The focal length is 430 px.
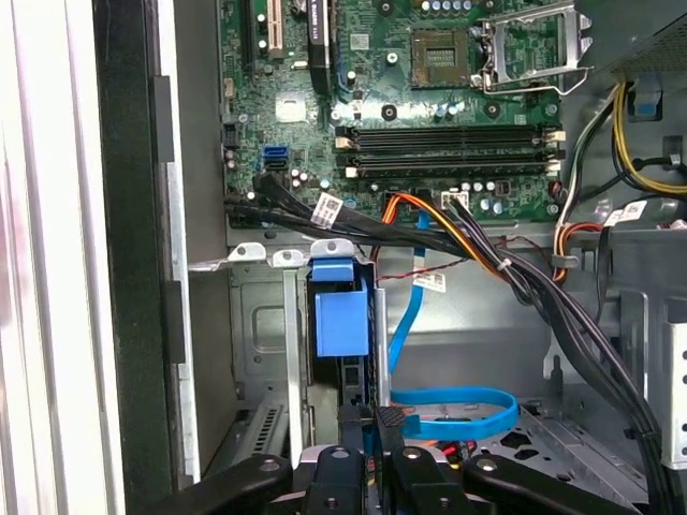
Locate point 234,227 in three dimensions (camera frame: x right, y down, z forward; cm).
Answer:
(-7.7, -2.5, 31.0)

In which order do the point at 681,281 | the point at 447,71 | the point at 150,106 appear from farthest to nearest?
the point at 447,71 → the point at 681,281 → the point at 150,106

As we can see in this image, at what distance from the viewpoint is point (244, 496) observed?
0.314 ft

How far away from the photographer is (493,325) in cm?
33.4

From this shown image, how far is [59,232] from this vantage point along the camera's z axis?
0.328 metres

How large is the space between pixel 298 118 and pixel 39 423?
314 mm

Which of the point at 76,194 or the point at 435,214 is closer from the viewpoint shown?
the point at 435,214

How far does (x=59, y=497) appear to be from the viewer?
0.337 m

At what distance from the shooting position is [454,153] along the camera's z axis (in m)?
0.305

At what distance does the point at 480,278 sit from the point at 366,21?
0.684ft

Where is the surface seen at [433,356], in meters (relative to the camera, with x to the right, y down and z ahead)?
(0.073, 0.074, 0.335)

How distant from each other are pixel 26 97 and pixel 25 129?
0.024m

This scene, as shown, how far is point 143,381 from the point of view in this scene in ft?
0.514

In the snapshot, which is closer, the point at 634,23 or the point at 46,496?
the point at 634,23

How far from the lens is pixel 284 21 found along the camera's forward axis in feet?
0.987

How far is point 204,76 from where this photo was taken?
26.4 cm

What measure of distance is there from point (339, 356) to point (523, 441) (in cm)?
18.5

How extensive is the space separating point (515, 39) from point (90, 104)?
32.1cm

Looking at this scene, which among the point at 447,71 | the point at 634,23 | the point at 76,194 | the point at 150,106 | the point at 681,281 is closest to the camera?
the point at 150,106

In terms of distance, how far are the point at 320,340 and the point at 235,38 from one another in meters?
0.243

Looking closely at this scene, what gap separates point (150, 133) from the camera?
0.501ft

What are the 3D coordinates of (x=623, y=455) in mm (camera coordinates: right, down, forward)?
(172, 118, 256)

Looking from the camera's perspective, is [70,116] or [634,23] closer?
[634,23]
